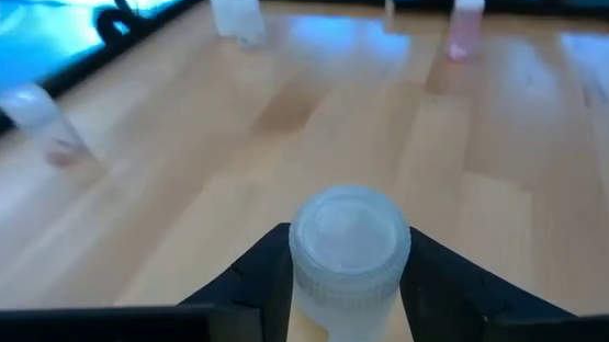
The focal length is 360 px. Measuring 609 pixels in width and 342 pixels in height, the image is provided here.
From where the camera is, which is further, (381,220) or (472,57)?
(472,57)

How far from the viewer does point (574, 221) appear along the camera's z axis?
0.738 ft

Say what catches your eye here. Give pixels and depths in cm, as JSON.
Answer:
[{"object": "small white-capped medicine bottle", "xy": [347, 257], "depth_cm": 9.0}]

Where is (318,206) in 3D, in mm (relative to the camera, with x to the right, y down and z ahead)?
(4, 10, 100)

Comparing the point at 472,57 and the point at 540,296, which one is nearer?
the point at 540,296

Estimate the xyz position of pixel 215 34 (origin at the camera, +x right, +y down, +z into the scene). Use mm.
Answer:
(-123, -189, 503)

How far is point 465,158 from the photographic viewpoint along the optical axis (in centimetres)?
27.8

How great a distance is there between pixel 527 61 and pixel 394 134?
0.193m

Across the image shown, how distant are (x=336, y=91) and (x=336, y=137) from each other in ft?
0.249

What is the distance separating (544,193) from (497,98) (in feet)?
0.403

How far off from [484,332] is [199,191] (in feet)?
0.833

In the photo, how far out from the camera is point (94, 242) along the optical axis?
0.257m

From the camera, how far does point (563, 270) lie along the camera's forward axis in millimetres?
202

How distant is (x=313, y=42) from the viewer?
457mm

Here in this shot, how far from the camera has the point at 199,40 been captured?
0.496 meters

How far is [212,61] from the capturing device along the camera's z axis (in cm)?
44.3

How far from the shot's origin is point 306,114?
1.123ft

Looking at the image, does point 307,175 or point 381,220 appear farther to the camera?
point 307,175
